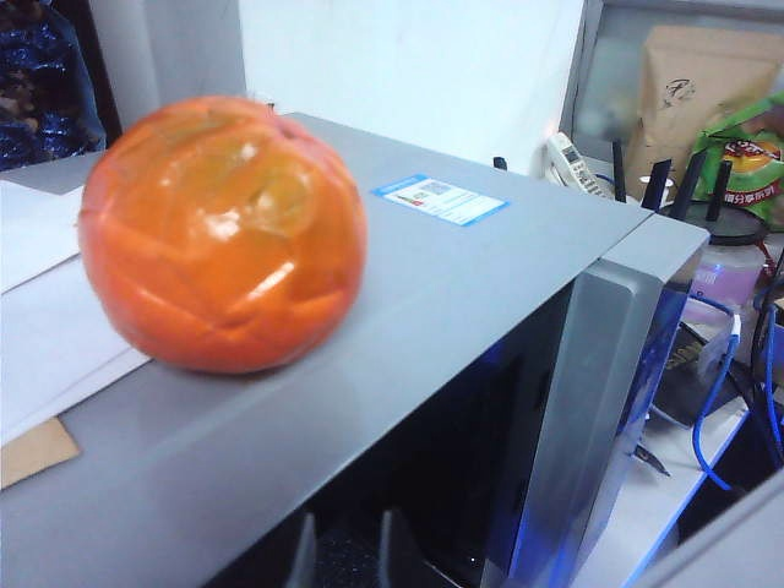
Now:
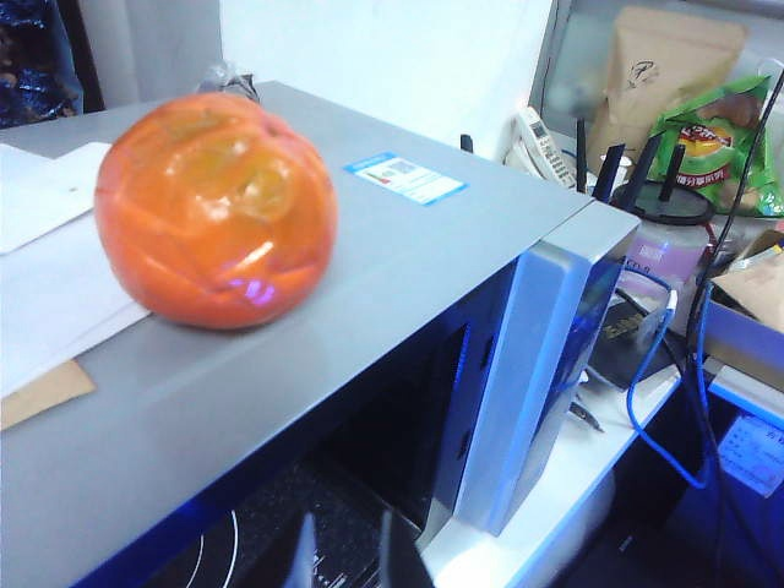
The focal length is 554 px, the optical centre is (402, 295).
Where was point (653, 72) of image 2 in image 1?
[689, 90]
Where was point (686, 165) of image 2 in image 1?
[734, 183]
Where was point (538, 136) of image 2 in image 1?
[571, 161]
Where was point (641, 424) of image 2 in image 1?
[709, 464]
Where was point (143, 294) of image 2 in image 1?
[139, 335]
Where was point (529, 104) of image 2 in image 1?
[560, 130]
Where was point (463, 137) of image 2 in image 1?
[496, 160]
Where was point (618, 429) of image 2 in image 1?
[684, 471]
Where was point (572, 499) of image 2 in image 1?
[641, 553]
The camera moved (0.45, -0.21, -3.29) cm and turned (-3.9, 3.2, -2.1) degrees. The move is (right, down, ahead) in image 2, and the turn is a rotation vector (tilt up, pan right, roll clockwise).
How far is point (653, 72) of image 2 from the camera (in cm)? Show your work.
Match in image 1: (689, 90)
Lens distortion: small
Corrected for the turn = (689, 90) rotated by (3.9, -3.2, 2.1) degrees = (666, 63)
Disparity in x = 666 - 653 = 13 px
Pixels from centre = 666 - 402 = 264 px
Depth = (focal length * move right - pixels from centre * move ahead) / disparity = (554 * 0.45 - 264 * (-3.29)) / 13 = (249.3 - (-868.56)) / 13 = 1117.86 / 13 = 86.0 cm
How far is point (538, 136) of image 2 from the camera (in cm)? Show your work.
Match in image 1: (571, 161)
Lens distortion: small
Corrected for the turn = (571, 161) rotated by (3.9, -3.2, 2.1) degrees = (546, 129)
Disparity in x = 546 - 538 = 8 px, too small to triangulate
Depth by eye ~ 91.9 cm
